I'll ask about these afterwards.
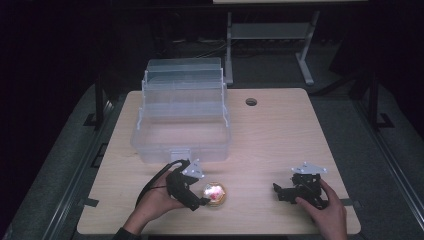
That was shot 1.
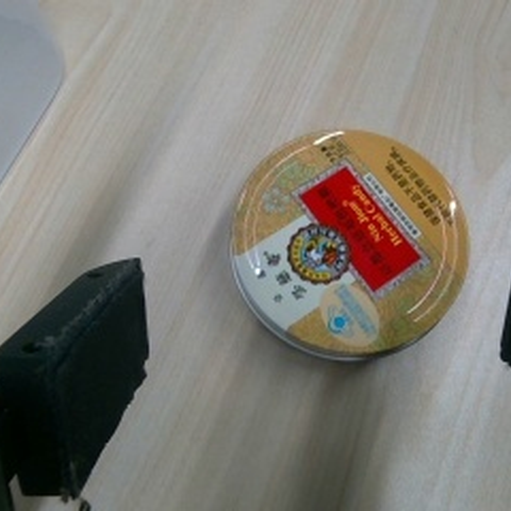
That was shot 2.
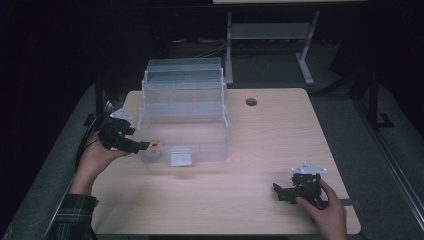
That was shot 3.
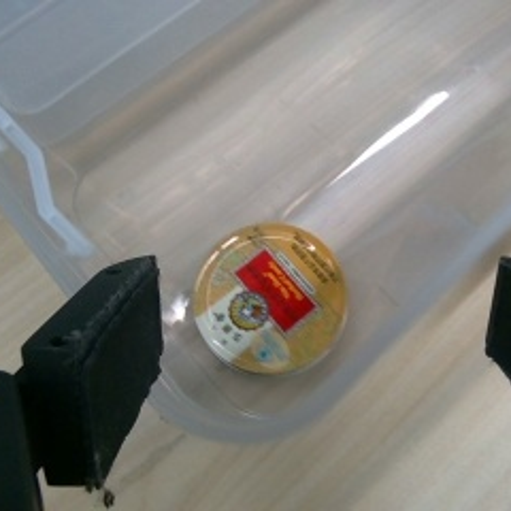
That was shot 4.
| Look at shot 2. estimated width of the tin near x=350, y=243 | 6.9 centimetres |
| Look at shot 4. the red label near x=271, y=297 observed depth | 20.8 centimetres |
